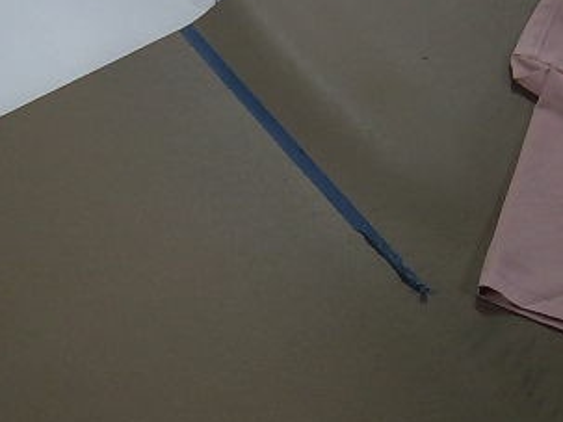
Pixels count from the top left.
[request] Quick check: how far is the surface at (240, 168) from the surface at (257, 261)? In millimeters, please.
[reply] 67 millimeters
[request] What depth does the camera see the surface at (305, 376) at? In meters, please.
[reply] 0.479 meters
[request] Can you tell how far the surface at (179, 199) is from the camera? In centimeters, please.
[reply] 53.3 centimeters
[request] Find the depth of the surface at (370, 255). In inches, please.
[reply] 20.6 inches
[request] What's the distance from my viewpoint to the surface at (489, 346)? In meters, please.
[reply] 0.497 meters
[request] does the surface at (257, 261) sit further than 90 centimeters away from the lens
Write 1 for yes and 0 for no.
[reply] 0
